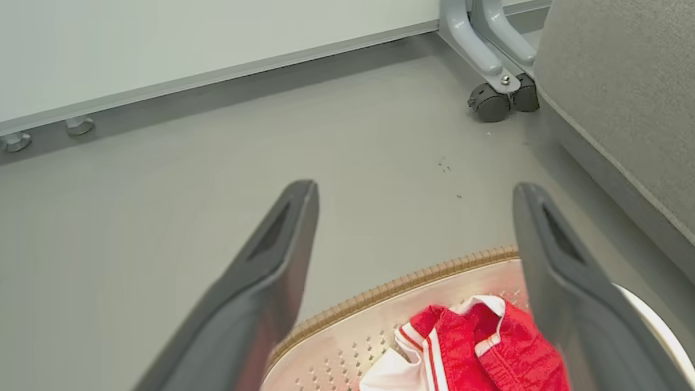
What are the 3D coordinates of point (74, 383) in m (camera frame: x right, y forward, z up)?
(-0.268, 0.517, -0.186)

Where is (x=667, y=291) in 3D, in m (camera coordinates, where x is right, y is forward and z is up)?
(0.362, 0.520, -0.110)

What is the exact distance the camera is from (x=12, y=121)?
674 millimetres

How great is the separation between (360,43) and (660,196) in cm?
49.4

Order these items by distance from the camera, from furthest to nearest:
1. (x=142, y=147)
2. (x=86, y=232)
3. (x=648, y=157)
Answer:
(x=142, y=147), (x=86, y=232), (x=648, y=157)

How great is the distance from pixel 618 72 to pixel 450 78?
1.189 ft

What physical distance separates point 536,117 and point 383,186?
0.885 feet

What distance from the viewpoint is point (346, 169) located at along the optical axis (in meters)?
0.680

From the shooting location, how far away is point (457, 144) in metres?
0.696

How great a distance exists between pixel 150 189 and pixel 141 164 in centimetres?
5.4

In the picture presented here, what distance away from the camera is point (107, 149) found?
73.8 cm

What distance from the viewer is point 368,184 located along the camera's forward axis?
65.9cm

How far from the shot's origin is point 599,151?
51.8cm

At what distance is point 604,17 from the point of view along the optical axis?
0.460 meters

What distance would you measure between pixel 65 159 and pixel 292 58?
353 millimetres

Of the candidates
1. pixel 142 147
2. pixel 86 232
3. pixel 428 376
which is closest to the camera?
pixel 428 376

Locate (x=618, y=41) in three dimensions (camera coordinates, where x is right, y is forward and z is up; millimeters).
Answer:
(267, 448, 152)

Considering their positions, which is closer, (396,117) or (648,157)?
(648,157)

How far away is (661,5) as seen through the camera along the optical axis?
15.74 inches

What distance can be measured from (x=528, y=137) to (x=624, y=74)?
0.245 m

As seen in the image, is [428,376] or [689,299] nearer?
[428,376]

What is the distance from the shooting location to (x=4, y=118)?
2.187ft
